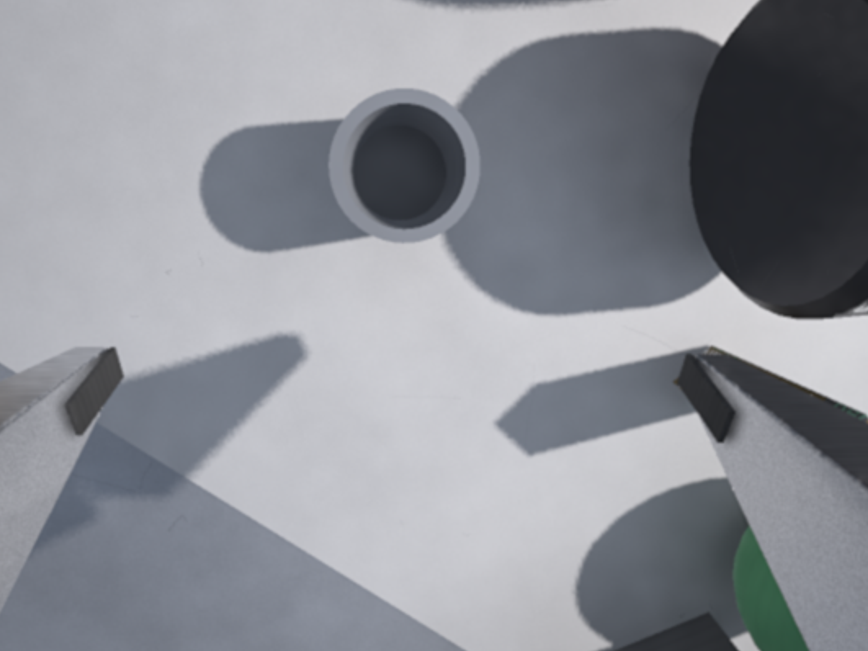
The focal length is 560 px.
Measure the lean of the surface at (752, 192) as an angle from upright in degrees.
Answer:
0°.
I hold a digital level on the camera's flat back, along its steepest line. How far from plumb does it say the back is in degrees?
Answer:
76°.
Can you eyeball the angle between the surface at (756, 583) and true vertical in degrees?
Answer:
2°.
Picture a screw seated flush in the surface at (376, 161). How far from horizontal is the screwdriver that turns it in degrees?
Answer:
90°.
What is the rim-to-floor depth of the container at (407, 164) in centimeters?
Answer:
3.8 cm.
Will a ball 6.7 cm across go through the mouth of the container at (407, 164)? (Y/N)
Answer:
N.
